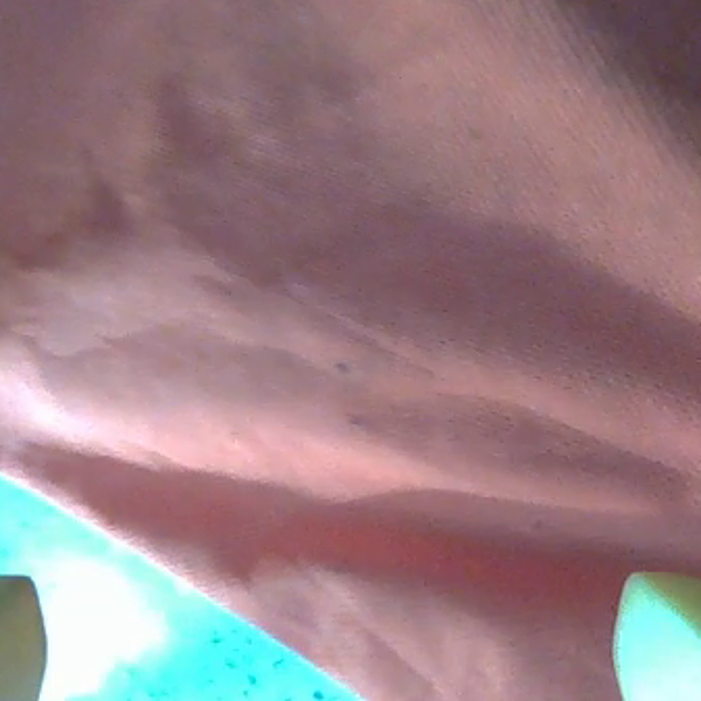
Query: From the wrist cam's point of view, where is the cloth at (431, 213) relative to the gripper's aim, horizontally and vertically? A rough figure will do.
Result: 0.02m right and 0.02m up
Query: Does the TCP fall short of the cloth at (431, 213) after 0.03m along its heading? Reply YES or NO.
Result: YES
